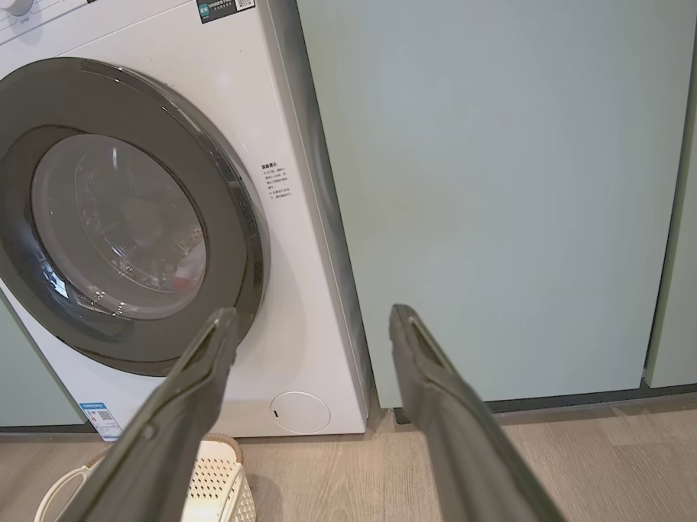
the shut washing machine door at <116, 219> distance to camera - 55.1 cm
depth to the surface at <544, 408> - 72.2 cm
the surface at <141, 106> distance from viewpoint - 43.3 cm
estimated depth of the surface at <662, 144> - 46.9 cm
